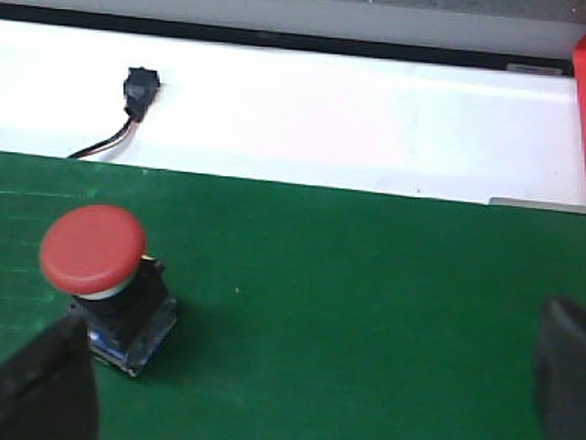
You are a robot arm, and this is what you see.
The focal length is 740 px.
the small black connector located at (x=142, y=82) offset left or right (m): left by 0.12
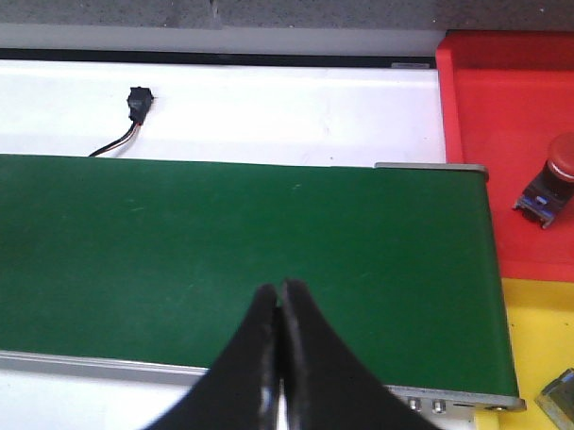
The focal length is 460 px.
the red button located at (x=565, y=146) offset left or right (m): right by 0.19
